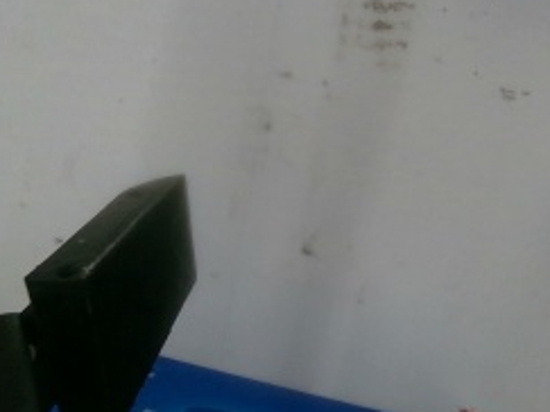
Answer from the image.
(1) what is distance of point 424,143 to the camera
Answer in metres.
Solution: 0.270 m
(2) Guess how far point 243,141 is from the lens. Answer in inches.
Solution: 11.4 in
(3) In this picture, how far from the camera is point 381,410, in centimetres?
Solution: 28.9 cm
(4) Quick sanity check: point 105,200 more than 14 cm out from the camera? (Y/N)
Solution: Y
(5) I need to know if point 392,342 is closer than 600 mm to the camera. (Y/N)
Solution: Y
